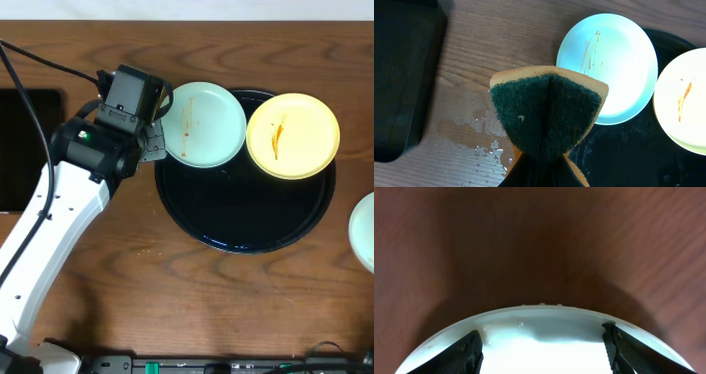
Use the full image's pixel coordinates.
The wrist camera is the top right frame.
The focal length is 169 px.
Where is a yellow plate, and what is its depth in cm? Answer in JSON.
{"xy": [685, 104], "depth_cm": 30.7}
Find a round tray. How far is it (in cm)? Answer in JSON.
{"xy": [623, 156], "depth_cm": 29.9}
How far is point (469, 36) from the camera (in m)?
0.31
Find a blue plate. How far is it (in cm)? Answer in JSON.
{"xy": [612, 62], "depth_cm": 30.3}
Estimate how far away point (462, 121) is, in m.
0.29
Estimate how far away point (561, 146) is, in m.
0.07
